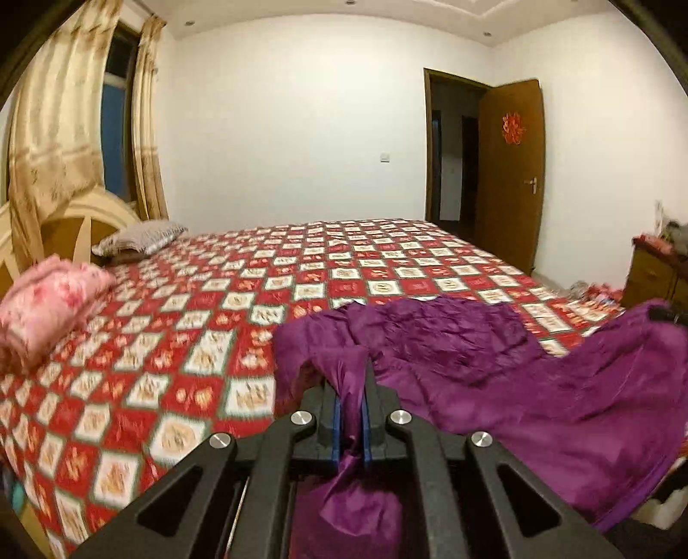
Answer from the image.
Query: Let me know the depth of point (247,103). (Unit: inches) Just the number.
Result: 68.7
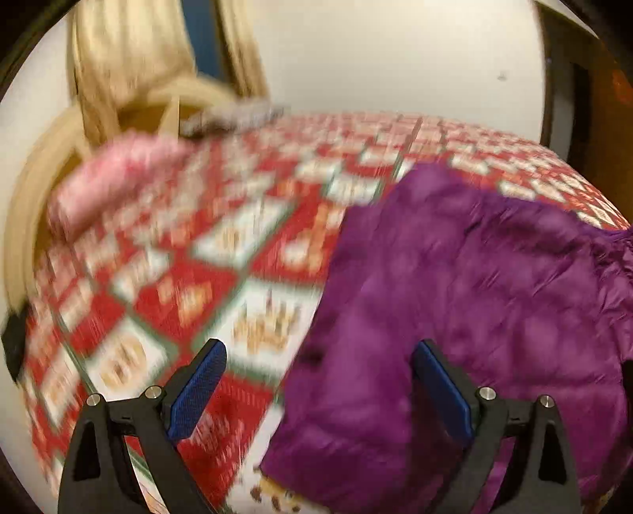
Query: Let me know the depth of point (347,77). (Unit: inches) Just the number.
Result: 61.2
